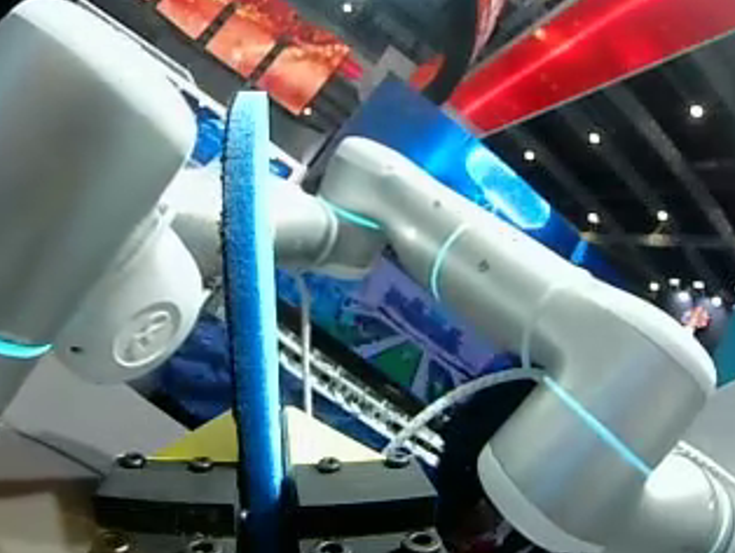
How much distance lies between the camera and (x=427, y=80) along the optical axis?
5413 millimetres

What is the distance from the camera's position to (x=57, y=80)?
0.118 m

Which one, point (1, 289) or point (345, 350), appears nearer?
point (1, 289)

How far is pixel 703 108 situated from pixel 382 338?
3904 mm

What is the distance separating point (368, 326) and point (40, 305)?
2409 mm

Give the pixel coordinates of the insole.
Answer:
(244,376)

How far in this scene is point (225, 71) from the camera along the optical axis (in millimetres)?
5218

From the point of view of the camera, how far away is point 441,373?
2626 mm

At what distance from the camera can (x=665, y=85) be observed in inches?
153.87

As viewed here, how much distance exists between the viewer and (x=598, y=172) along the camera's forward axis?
574.9 centimetres

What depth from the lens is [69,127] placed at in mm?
123

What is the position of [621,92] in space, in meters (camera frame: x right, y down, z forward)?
(2.681, -1.780, 4.372)

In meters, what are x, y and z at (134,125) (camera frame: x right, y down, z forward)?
(-0.072, -0.047, 0.138)

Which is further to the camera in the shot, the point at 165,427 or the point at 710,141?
the point at 710,141

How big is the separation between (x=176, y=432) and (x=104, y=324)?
2.488 ft

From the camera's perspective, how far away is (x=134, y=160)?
0.143 meters

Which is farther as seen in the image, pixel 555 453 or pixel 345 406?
pixel 345 406

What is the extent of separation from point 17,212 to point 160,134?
0.054 m
